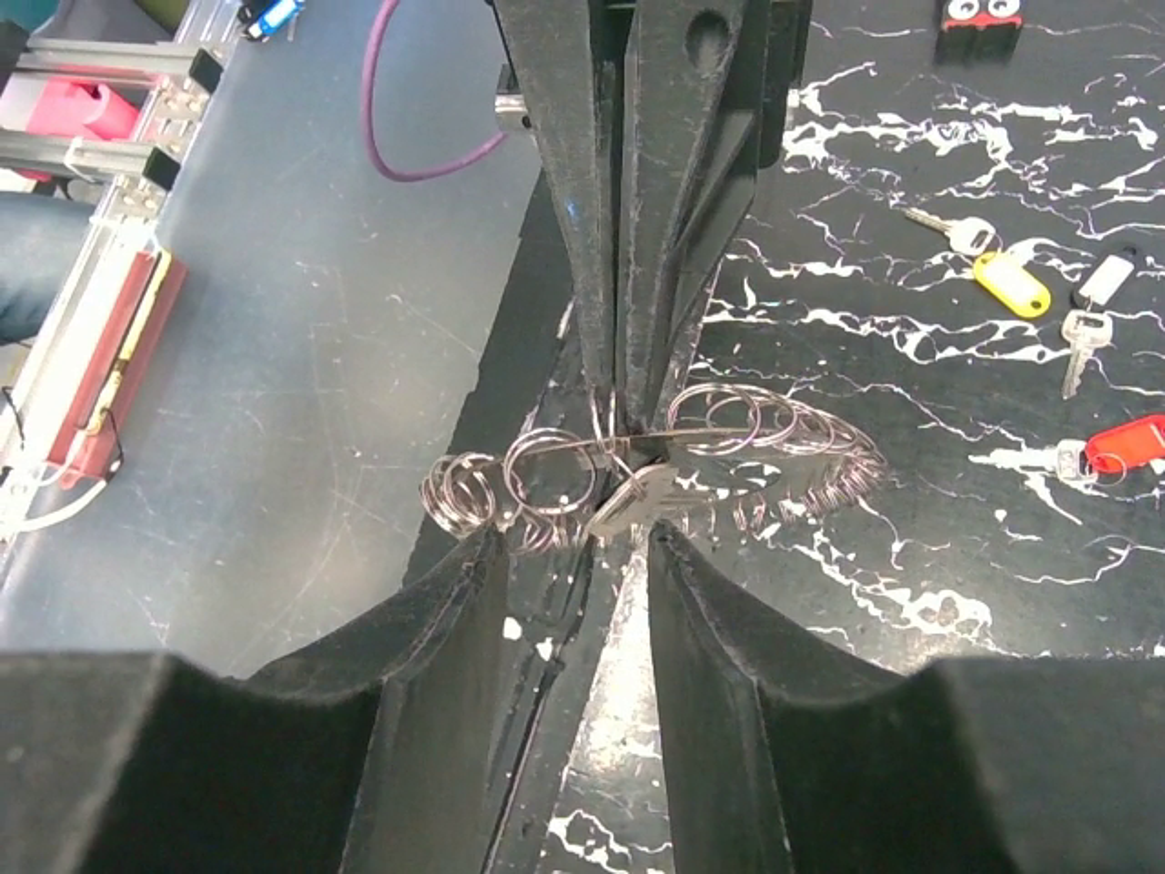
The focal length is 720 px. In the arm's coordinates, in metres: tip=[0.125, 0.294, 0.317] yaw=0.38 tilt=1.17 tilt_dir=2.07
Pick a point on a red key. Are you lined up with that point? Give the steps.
Red key: pixel (1125, 447)
Where the gripper would land if lowered vertically: (721, 617)
Gap right in the image ≈ 0.224 m
Gap up in the image ≈ 0.086 m
Image right, in the arm's axes = (cos(yaw), sin(yaw)) = (cos(0.38), sin(0.38)) = (0.929, 0.371)
Image up, in the arm's axes = (-sin(yaw), cos(yaw)) = (-0.371, 0.929)
Move = gap right × image right + gap up × image up = 0.224 × (0.929, 0.371) + 0.086 × (-0.371, 0.929) = (0.176, 0.163) m
New position = tip + move = (0.125, 0.294) + (0.176, 0.163) = (0.301, 0.457) m
Length of the move = √(0.176² + 0.163²) = 0.240 m
Lined up (within 0.02 m)? 0.240 ≥ 0.02, so no
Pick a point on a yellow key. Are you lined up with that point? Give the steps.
Yellow key: pixel (1002, 274)
Where the gripper would land if lowered vertically: (721, 617)
Gap right in the image ≈ 0.179 m
Gap up in the image ≈ 0.197 m
Image right, in the arm's axes = (cos(yaw), sin(yaw)) = (cos(0.38), sin(0.38)) = (0.929, 0.371)
Image up, in the arm's axes = (-sin(yaw), cos(yaw)) = (-0.371, 0.929)
Move = gap right × image right + gap up × image up = 0.179 × (0.929, 0.371) + 0.197 × (-0.371, 0.929) = (0.093, 0.249) m
New position = tip + move = (0.125, 0.294) + (0.093, 0.249) = (0.218, 0.543) m
Length of the move = √(0.093² + 0.249²) = 0.266 m
Lined up (within 0.02 m)? 0.266 ≥ 0.02, so no
